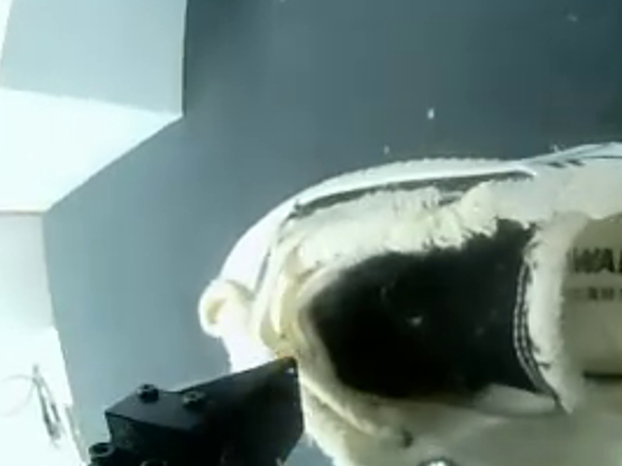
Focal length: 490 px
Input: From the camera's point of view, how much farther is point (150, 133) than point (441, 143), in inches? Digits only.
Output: 6.3
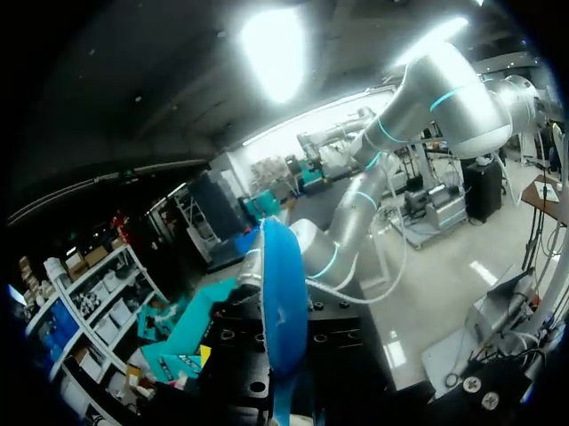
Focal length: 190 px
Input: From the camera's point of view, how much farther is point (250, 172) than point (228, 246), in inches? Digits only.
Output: 156.1
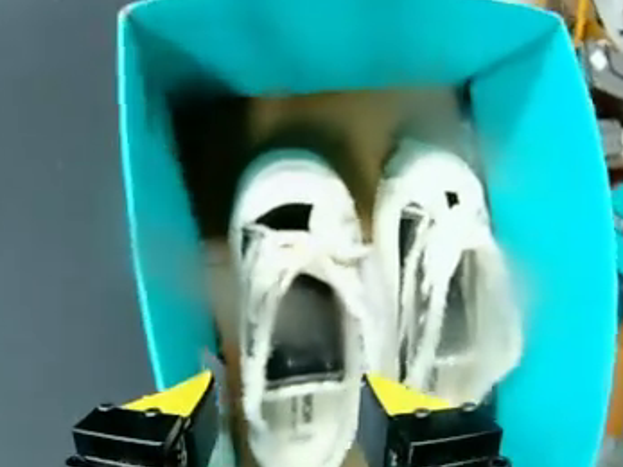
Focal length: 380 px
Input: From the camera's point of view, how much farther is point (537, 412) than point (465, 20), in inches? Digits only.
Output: 2.0
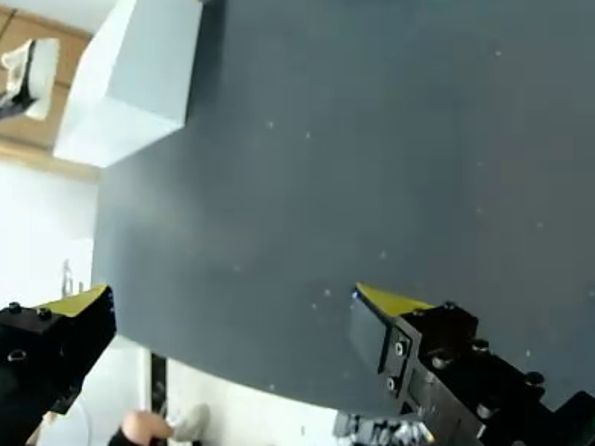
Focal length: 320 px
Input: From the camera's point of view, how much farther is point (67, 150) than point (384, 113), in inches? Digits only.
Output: 11.1
